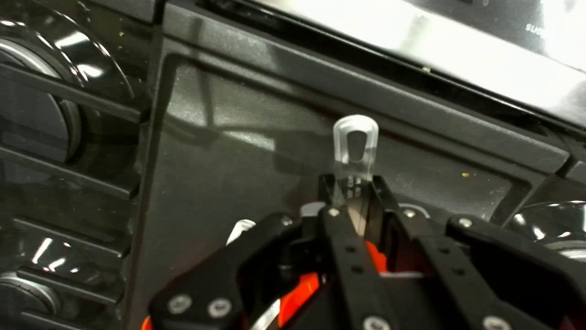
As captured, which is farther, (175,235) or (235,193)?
(175,235)

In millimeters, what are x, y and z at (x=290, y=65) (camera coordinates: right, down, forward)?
(-2, -52, 177)

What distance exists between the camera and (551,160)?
18.4cm

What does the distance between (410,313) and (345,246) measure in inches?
0.97

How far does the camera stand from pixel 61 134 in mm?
246

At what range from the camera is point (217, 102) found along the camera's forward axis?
0.197 meters

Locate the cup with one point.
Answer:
(377, 256)

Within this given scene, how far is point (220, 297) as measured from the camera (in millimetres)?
86

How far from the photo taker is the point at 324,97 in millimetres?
184

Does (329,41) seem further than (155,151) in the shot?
No

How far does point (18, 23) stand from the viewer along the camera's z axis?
23.4cm

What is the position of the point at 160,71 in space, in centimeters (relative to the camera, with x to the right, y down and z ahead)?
(-7.5, -5.3, 18.9)

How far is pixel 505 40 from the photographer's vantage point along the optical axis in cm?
18.7

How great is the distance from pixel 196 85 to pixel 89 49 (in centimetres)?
11.1

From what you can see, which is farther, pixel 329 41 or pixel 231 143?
pixel 231 143

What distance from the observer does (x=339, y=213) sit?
12.7 cm

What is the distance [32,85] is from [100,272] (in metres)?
0.245

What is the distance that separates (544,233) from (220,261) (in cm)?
29.6
